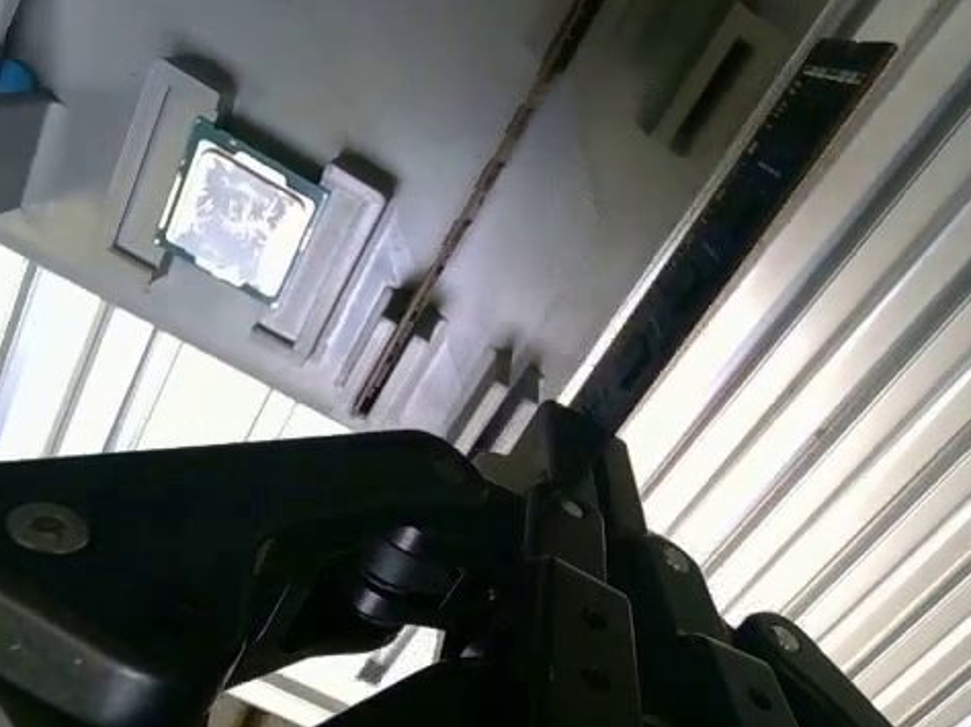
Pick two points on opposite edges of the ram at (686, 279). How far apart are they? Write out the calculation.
Real span ~ 7.8 cm
Opposite edges: (588, 416), (860, 41)
Apparent span = sqrt((860 - 588)**2 + (416 - 41)**2) = 463 px
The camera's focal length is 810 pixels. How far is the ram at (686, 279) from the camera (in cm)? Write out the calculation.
Depth = focal length * real span / apparent span = 810 * 7.8 / 463 = 13.6 cm
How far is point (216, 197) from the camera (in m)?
0.214
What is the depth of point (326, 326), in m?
0.238
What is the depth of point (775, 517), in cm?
28.5
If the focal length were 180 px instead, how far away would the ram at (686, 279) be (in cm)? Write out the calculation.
Depth = focal length * real span / apparent span = 180 * 7.8 / 463 = 3.0 cm
